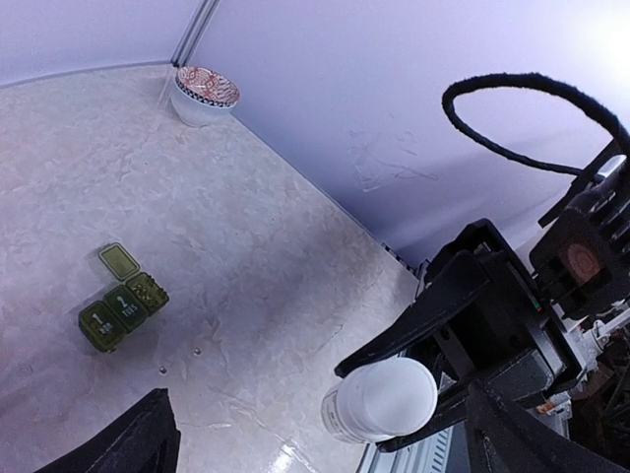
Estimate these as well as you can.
> Of the pill box at column 123, row 305 and the surface at column 251, row 308, which lies nearer to the camera?
pill box at column 123, row 305
> Please determine how far apart the surface at column 335, row 95 and the pill box at column 123, row 305 are. (in metres) Just the number.
0.551
> The surface at column 437, row 203: less than 1.2 m from camera? Return a boolean.
True
> From the camera's viewpoint, is the surface at column 384, row 459 closer in than the surface at column 430, row 106? Return a boolean.
True
> Estimate how far the surface at column 437, row 203 lies from the surface at column 430, row 106 in the physical scene. (in metres) Just the number.
0.191
> Give me the range from the camera to the surface at column 317, row 386. (in metres) Just the number.
0.364
